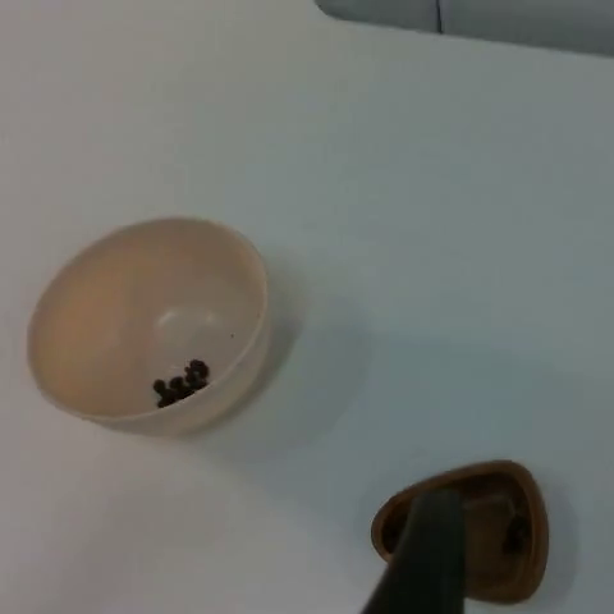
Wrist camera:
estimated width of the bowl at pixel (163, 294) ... 145 mm.
